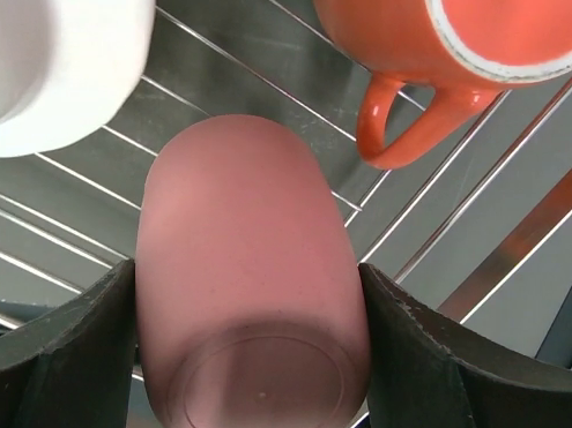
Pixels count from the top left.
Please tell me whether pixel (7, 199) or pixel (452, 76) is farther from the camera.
pixel (7, 199)
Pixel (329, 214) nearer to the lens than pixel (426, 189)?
yes
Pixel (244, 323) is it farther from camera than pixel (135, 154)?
no
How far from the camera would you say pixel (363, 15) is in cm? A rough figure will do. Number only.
14
